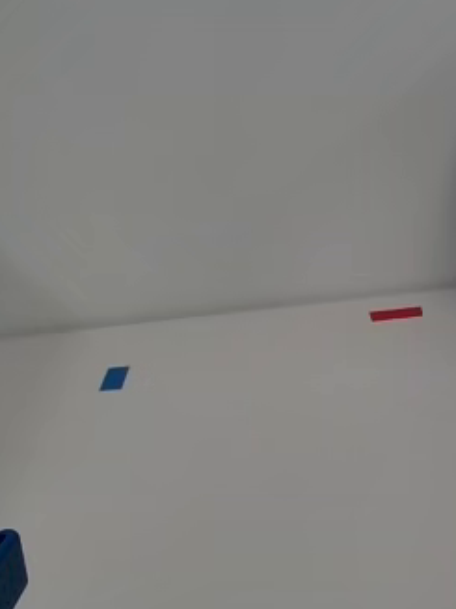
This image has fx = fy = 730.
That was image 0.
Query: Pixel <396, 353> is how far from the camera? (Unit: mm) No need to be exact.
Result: I'd estimate 580 millimetres.
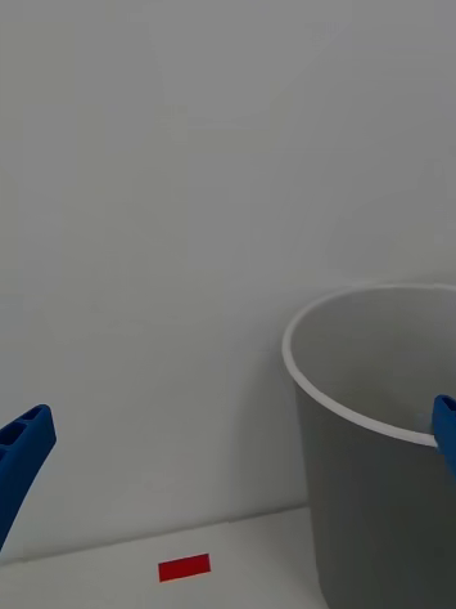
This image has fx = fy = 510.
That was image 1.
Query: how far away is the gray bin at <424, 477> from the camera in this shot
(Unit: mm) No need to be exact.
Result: Looks like 281 millimetres.
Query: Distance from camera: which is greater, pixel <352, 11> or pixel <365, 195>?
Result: Pixel <365, 195> is further.
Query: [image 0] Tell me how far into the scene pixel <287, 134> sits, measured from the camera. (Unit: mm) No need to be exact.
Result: It's about 621 millimetres away.
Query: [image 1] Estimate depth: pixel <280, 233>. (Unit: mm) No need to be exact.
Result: Somewhere near 401 millimetres.
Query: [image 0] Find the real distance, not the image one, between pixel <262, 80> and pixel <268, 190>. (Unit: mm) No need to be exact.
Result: It's about 92 millimetres.
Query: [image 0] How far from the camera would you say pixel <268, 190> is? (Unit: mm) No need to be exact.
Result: 644 millimetres from the camera.
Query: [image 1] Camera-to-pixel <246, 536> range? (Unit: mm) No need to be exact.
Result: 500 millimetres or so.
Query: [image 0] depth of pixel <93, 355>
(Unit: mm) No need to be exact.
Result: The camera is 669 millimetres from pixel <93, 355>.
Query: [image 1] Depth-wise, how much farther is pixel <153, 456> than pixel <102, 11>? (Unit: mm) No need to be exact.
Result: Close to 155 millimetres.
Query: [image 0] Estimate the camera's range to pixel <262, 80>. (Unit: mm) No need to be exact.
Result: Somewhere near 604 millimetres.
